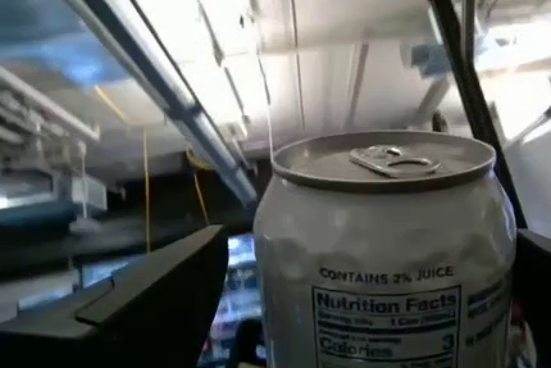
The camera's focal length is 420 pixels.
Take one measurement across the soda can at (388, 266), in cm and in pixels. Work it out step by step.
Actual span ≈ 5.1 cm
Opposite edges: (258, 266), (510, 266)
Span in pixels = 510 - 258 = 252 px
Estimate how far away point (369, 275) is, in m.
0.07
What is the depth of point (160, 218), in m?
4.08
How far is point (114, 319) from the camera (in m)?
0.06
